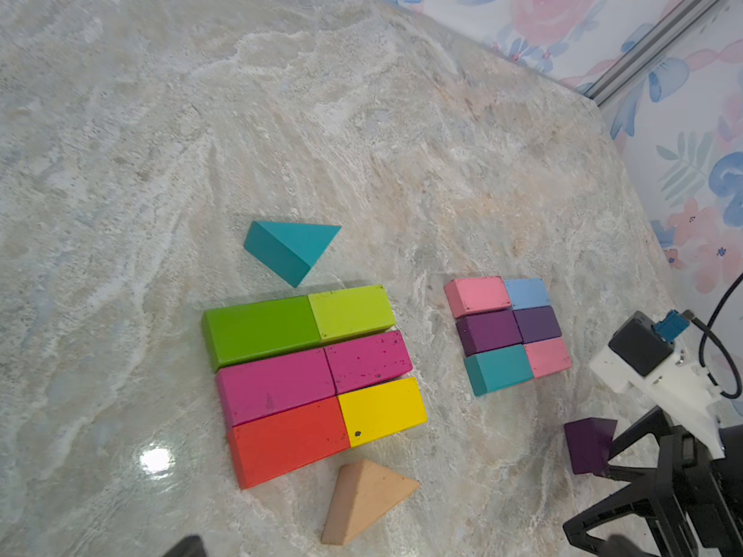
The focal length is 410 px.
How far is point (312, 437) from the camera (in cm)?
22.8
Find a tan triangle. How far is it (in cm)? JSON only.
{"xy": [372, 488], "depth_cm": 22.1}
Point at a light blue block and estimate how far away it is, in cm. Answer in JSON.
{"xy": [287, 247], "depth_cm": 24.6}
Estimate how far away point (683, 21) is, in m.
0.64
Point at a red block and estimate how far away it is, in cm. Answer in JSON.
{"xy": [295, 438], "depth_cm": 22.2}
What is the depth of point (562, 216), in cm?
51.0
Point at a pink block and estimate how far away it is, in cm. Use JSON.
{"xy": [368, 362], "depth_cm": 26.4}
